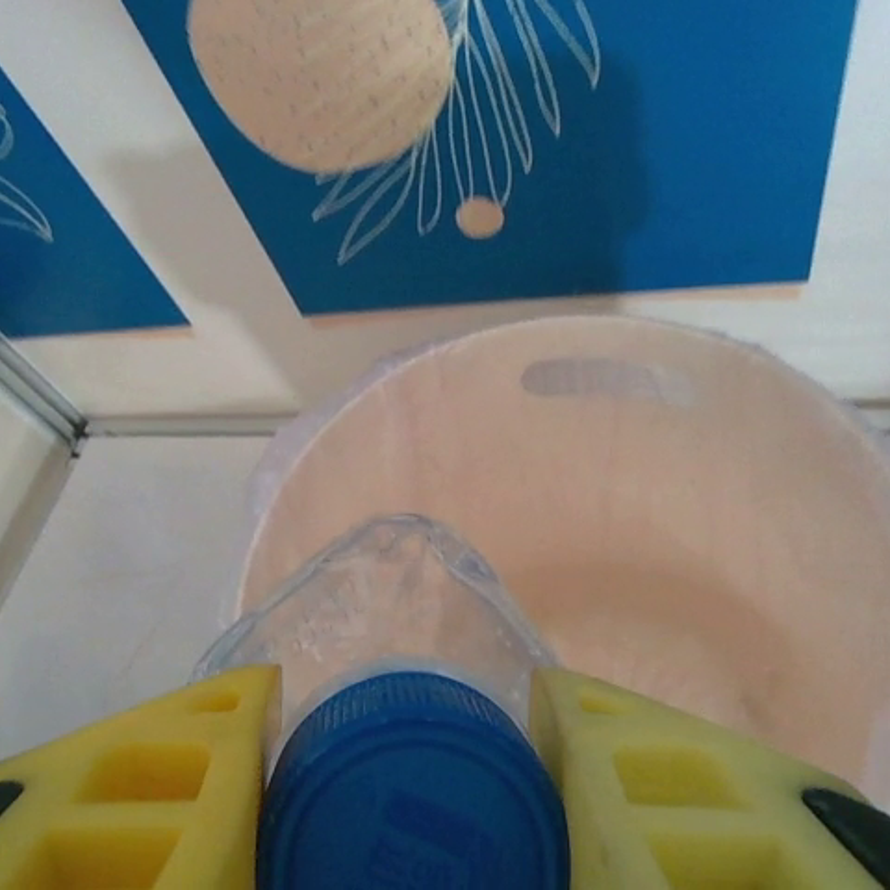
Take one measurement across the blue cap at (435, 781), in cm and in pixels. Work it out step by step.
Physical span: about 2.6 cm
Edge pixels: (271, 781), (551, 781)
Span in the image = 551 - 271 = 280 px
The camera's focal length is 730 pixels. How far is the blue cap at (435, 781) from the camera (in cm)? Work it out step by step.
Depth = focal length * physical span / span in the image = 730 * 2.6 / 280 = 6.8 cm
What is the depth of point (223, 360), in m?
0.755
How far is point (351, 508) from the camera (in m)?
0.365
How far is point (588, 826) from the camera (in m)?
0.059
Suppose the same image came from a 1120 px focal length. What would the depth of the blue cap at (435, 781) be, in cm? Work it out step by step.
Depth = focal length * physical span / span in the image = 1120 * 2.6 / 280 = 10.4 cm
